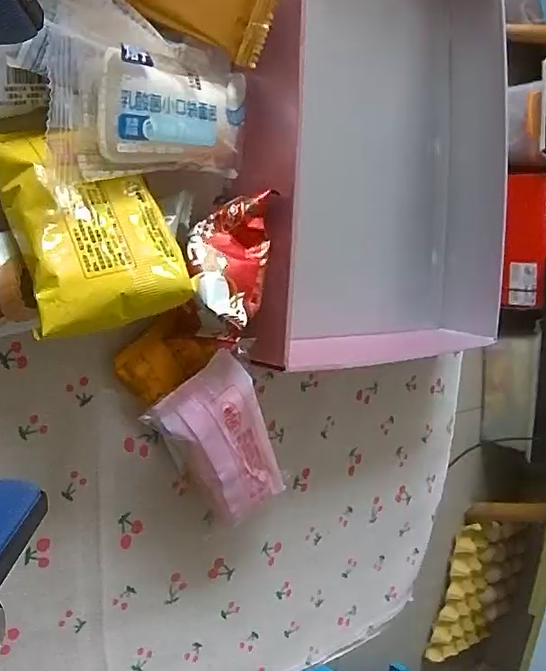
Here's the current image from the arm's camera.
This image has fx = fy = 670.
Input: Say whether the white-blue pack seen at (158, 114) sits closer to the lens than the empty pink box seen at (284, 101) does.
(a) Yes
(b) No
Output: a
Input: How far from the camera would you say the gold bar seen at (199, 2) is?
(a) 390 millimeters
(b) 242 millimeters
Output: b
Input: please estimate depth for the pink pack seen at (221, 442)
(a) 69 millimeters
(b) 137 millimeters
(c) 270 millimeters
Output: c
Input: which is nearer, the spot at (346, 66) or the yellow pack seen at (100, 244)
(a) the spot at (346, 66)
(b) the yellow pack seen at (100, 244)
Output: b
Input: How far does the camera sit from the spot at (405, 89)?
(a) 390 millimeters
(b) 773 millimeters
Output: a
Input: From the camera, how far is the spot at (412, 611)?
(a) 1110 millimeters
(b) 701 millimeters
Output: a
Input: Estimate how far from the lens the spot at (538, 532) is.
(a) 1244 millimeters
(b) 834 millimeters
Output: a
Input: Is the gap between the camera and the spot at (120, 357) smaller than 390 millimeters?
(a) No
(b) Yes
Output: b
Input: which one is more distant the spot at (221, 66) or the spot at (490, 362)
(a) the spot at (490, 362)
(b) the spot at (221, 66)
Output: a
